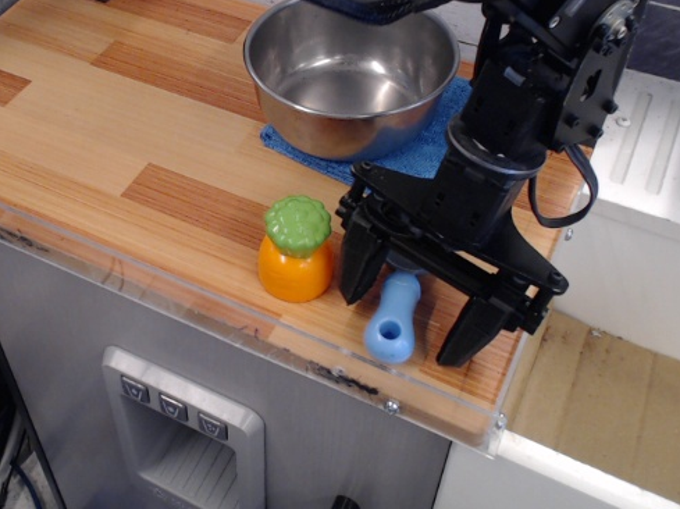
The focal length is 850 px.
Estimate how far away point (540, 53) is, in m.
0.329
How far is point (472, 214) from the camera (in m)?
0.346
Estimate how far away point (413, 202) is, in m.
0.370
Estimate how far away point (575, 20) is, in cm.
27.3
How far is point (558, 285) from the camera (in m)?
0.348
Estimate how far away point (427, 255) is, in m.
0.376
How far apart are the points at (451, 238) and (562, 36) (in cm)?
11.0
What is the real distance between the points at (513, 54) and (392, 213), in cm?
9.8
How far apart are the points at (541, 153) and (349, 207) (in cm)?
9.2
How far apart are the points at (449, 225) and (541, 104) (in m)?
0.071
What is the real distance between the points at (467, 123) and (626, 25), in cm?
6.8
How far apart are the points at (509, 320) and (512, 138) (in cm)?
9.0
